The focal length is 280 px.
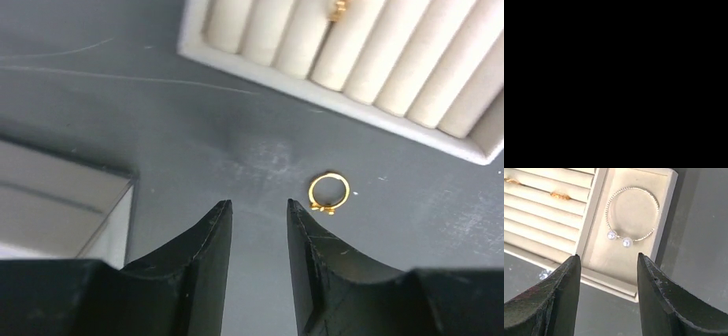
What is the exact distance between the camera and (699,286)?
28.2 cm

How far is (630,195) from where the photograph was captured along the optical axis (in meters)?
0.290

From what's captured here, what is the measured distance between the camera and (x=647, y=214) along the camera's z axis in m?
0.286

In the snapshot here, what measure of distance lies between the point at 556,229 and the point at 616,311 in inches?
4.53

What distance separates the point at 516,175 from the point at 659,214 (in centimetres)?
18.4

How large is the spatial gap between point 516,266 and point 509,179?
0.111 meters

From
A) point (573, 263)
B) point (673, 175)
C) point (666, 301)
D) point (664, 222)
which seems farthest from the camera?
point (664, 222)

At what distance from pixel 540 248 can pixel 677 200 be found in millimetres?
165

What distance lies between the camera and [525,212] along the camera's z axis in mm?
330

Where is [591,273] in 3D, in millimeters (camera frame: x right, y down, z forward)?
(-28, 23, 312)

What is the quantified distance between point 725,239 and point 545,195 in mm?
200

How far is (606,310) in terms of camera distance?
0.323m

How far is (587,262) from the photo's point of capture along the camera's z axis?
31.7cm

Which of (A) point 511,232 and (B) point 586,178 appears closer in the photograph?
(B) point 586,178

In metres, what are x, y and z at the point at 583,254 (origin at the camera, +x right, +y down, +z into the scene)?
(-0.037, 0.003, 0.317)

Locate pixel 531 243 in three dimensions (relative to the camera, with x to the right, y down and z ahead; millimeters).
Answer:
(-101, -10, 332)

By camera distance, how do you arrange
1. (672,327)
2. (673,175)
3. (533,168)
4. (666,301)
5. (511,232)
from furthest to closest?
(511,232), (533,168), (673,175), (666,301), (672,327)

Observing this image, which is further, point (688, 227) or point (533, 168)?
point (533, 168)

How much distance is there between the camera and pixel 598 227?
30.7 cm

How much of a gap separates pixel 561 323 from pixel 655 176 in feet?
0.713

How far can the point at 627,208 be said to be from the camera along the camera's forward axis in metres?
0.292

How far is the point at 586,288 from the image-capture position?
12.96 inches

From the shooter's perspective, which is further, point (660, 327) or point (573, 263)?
point (573, 263)
